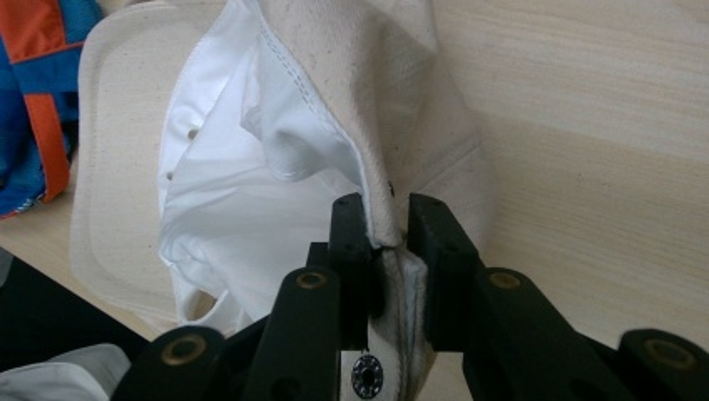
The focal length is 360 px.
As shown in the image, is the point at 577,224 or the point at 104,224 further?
the point at 104,224

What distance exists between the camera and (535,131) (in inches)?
6.45

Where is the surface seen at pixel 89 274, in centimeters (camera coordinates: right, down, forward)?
(-18.4, 5.2, 25.1)

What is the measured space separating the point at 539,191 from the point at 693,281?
65 millimetres

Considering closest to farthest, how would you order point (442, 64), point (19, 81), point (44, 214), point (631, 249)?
point (631, 249) → point (442, 64) → point (19, 81) → point (44, 214)

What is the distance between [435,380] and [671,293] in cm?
10.5

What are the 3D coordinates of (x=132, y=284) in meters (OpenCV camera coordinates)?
(-0.150, 0.057, 0.244)

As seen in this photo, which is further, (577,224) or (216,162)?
(216,162)

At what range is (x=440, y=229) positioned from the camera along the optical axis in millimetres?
82

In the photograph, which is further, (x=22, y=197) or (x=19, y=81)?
(x=22, y=197)

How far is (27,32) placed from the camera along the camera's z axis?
0.231m

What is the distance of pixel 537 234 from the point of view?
0.531ft

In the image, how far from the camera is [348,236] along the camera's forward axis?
0.083 meters

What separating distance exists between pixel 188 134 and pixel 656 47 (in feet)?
0.782

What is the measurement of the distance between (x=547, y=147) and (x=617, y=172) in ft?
0.095

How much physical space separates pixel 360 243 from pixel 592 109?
0.447ft

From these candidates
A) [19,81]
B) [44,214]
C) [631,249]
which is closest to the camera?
[631,249]

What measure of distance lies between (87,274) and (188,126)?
132 millimetres

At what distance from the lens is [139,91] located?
237 millimetres

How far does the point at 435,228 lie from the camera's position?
0.274 feet

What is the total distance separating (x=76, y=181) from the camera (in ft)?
0.878

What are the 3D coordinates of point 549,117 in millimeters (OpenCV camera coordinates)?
(88, -37, 162)

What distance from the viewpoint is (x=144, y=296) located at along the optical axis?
24.0 centimetres
